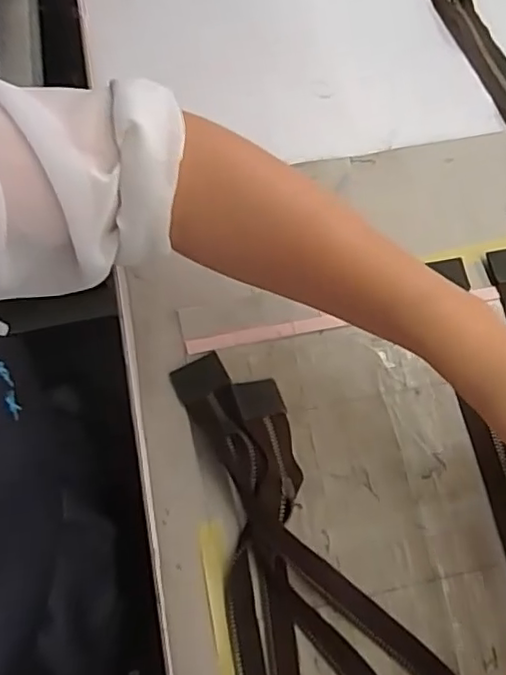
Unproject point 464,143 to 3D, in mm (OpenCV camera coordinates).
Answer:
(176, -161, 474)

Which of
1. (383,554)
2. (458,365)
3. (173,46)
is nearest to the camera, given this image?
(458,365)

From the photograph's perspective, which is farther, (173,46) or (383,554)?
(173,46)

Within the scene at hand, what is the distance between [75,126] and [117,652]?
35.4cm

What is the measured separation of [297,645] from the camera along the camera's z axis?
0.353m

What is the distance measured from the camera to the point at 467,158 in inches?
18.47

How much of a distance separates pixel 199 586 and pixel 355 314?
0.186 m

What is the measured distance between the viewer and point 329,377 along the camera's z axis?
16.29 inches

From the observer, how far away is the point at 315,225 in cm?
31.3

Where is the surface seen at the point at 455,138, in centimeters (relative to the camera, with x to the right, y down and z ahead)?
(16.9, -16.5, 47.7)

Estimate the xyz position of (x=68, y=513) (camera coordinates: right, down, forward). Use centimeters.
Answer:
(-11.9, 11.6, 42.6)

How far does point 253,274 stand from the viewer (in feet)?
1.144

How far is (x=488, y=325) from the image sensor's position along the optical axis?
29.0cm

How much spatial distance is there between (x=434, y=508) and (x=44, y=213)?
11.18 inches

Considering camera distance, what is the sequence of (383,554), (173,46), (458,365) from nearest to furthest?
(458,365) → (383,554) → (173,46)

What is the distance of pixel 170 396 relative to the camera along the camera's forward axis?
41.6 centimetres

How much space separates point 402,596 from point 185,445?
0.533 feet

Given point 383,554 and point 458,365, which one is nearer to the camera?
point 458,365

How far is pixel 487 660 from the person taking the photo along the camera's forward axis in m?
0.346

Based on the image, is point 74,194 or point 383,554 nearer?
point 74,194

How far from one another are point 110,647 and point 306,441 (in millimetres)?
202

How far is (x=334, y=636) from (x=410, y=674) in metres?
0.048

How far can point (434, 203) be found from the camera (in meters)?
0.456
